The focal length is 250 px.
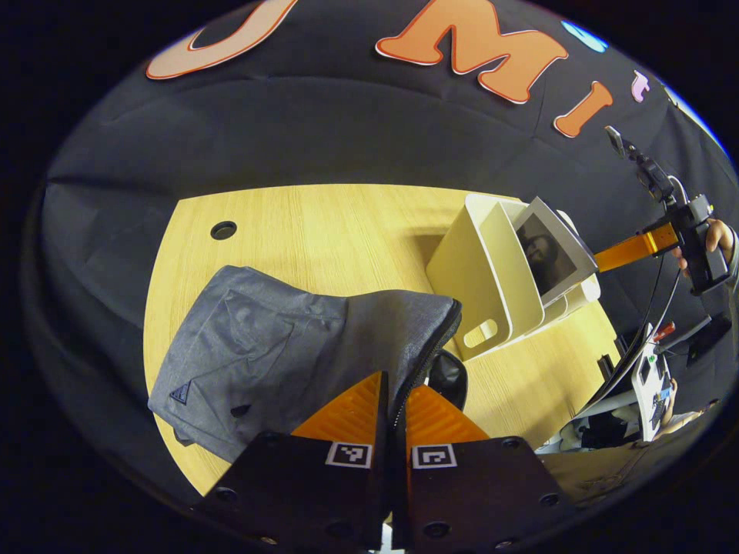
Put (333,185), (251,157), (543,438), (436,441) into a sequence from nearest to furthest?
(436,441) < (543,438) < (251,157) < (333,185)

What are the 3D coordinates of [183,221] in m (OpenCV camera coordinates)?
(-0.450, -0.151, 0.455)

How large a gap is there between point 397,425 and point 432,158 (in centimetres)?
65.3

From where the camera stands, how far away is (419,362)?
0.400ft

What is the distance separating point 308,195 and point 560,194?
1.017m

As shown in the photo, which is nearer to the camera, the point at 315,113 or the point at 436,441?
the point at 436,441

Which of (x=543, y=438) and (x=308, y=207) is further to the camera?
(x=308, y=207)

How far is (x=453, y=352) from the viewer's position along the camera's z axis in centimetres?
38.2

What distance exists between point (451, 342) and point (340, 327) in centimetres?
19.5

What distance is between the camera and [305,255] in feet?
1.487

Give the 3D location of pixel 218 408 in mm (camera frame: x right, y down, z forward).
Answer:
(-207, 196, 238)

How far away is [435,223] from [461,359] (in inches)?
14.92

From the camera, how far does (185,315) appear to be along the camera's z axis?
1.085 ft

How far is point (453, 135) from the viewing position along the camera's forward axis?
1.576 feet

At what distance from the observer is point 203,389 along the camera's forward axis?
245 millimetres

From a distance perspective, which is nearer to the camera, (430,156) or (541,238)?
(541,238)

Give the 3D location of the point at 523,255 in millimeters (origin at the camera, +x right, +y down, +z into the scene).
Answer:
(238, -39, 327)

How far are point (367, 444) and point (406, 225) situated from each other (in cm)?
54.0

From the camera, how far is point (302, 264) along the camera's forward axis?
17.28 inches

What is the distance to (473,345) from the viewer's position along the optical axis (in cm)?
36.6

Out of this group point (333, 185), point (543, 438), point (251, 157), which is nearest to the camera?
point (543, 438)

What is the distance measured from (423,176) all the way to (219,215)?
54.2 centimetres

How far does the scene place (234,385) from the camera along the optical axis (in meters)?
0.266
